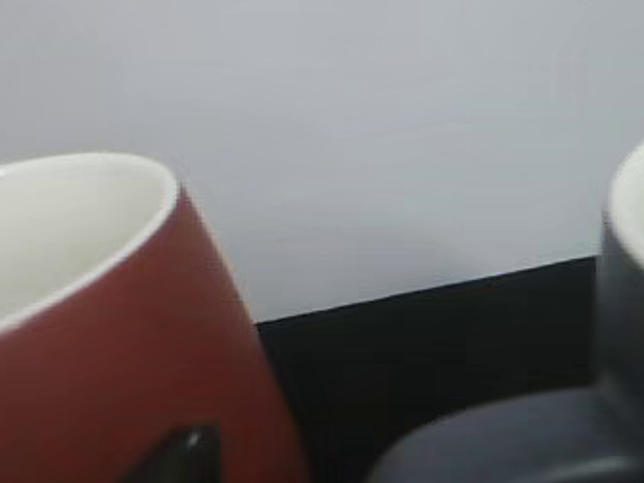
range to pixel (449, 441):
0.098 m
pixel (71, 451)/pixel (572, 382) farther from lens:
pixel (572, 382)
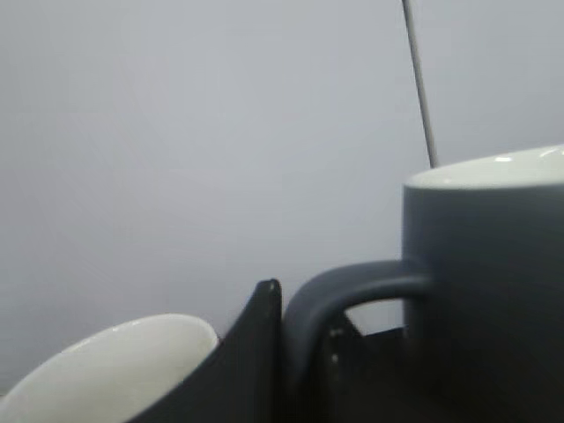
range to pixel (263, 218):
0.269 m
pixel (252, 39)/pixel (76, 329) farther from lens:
pixel (76, 329)
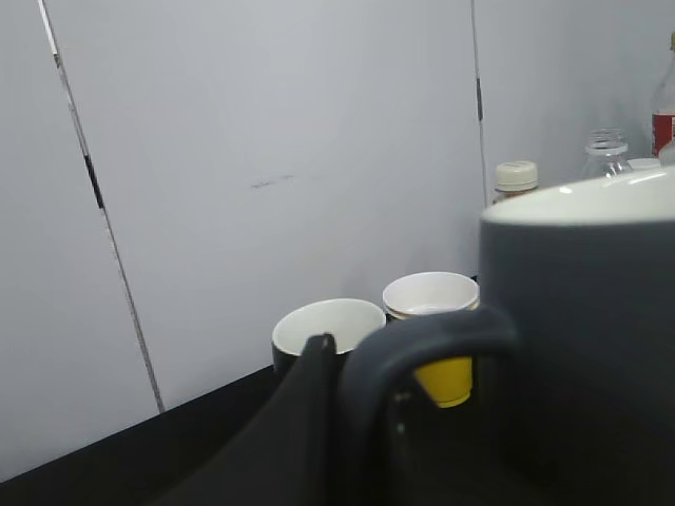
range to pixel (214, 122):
0.440 m
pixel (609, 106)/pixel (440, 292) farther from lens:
pixel (609, 106)
